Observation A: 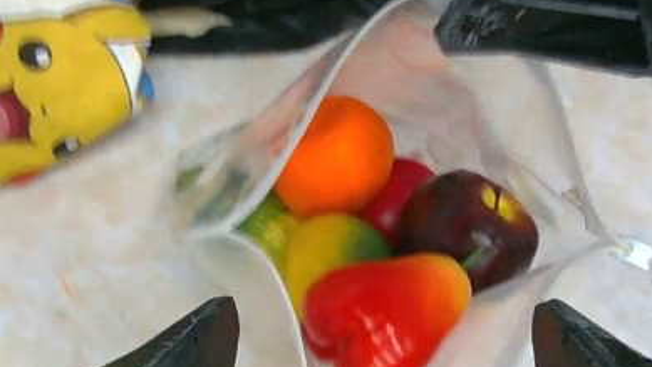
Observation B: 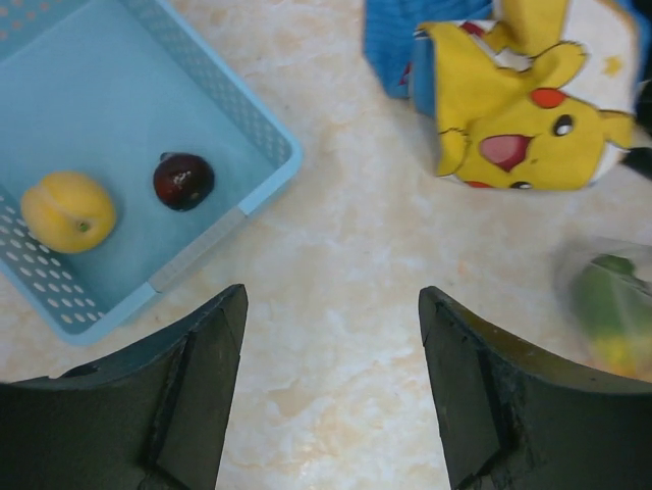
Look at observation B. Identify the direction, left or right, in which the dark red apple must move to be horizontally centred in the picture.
right
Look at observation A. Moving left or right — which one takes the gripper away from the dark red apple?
left
